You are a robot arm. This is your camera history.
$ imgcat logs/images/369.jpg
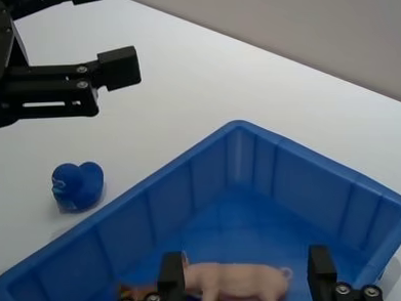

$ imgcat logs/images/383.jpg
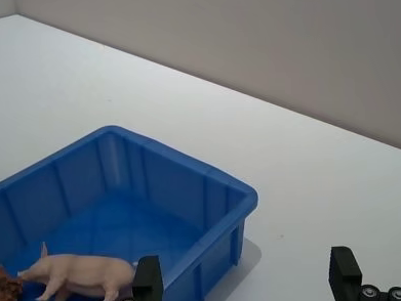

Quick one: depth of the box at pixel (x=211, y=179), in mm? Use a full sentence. The distance from the camera to the box at pixel (x=211, y=179) comes out to 339mm.
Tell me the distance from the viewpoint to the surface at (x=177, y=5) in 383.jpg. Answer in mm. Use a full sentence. The surface at (x=177, y=5) in 383.jpg sits 626mm from the camera.
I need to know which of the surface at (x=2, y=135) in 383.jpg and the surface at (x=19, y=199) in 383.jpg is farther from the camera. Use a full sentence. Of the surface at (x=2, y=135) in 383.jpg and the surface at (x=19, y=199) in 383.jpg, the more remote from the camera is the surface at (x=2, y=135) in 383.jpg.
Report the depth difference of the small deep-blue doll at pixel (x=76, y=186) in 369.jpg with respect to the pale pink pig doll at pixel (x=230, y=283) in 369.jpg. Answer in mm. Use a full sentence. The distance from the camera to the small deep-blue doll at pixel (x=76, y=186) in 369.jpg exceeds that to the pale pink pig doll at pixel (x=230, y=283) in 369.jpg by 89mm.
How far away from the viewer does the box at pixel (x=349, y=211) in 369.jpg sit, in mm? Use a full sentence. From the lens, the box at pixel (x=349, y=211) in 369.jpg is about 321mm away.
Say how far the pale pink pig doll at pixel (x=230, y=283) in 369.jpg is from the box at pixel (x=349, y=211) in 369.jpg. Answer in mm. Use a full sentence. Going straight from the pale pink pig doll at pixel (x=230, y=283) in 369.jpg to the box at pixel (x=349, y=211) in 369.jpg covers 115mm.
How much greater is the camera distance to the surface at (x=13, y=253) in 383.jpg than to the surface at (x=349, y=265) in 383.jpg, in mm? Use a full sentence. Compared with the surface at (x=349, y=265) in 383.jpg, the surface at (x=13, y=253) in 383.jpg is farther from the lens by 205mm.
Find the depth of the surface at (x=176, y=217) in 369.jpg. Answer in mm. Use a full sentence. From where the picture was taken, the surface at (x=176, y=217) in 369.jpg is about 355mm away.
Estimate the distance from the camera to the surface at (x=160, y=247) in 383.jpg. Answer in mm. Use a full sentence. The camera sees the surface at (x=160, y=247) in 383.jpg at a depth of 366mm.
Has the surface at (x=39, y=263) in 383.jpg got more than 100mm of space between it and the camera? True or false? true
